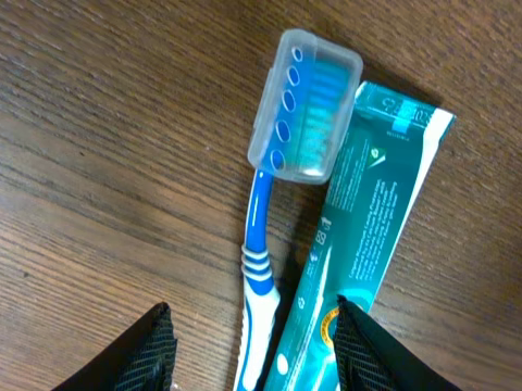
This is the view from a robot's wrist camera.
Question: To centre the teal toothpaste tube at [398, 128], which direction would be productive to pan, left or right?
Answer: Right.

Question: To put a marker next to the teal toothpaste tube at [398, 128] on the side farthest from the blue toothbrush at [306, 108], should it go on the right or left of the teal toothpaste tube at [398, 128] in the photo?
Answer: Right.

